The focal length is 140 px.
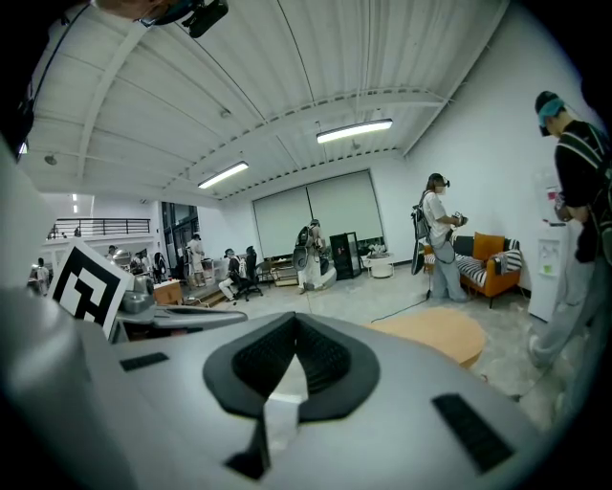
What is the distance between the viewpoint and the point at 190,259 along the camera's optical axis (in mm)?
3476

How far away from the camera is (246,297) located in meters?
2.796

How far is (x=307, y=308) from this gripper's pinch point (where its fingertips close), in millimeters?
2166

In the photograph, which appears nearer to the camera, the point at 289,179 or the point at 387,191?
the point at 387,191

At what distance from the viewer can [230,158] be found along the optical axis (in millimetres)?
2190

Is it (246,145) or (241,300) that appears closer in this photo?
(246,145)

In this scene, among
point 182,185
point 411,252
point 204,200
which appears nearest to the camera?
point 182,185

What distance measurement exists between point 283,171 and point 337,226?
1872 millimetres

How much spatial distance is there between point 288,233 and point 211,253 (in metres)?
2.714

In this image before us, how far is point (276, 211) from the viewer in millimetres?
3854

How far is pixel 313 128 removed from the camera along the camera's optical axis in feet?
6.290

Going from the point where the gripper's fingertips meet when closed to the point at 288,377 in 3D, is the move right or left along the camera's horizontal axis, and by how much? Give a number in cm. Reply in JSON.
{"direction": "left", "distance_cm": 9.7}

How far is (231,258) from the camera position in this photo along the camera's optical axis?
2867 millimetres

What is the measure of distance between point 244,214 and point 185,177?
6.364 ft

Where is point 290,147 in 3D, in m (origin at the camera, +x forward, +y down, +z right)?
(2.351, -1.781, -0.196)

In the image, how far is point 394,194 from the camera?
292.5 cm

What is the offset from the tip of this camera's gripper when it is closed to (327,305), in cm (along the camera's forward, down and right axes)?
(193.2, 84.3, 40.0)

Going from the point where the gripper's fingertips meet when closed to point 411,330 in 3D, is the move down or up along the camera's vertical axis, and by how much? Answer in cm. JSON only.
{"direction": "down", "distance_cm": 42.4}

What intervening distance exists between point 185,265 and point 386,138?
585.5 centimetres

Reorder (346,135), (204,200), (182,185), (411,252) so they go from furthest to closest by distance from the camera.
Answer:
(204,200), (411,252), (182,185), (346,135)

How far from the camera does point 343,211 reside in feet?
11.246

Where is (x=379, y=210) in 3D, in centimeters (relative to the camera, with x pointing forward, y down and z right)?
(315.1, -84.1, 185.7)

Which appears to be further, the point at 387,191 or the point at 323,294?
the point at 387,191

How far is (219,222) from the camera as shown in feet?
13.738

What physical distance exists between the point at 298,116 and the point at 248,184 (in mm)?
2393

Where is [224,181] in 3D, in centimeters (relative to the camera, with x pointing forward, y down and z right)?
(296.8, -148.2, -177.4)

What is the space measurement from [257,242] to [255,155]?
2.298 metres
